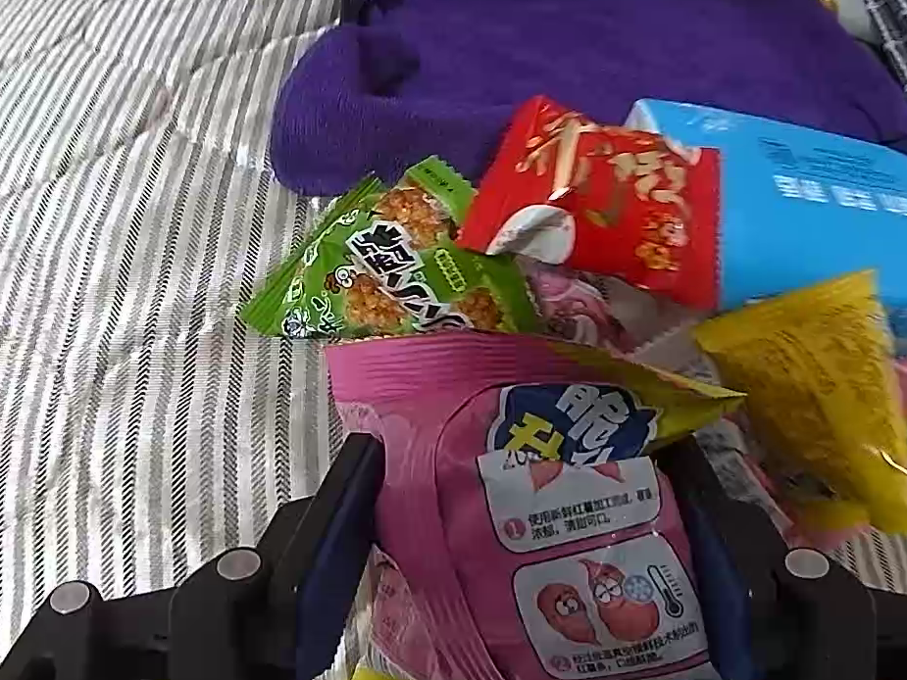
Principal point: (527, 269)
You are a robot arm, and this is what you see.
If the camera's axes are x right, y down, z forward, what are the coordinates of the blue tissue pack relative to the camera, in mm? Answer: (99, -31, 187)
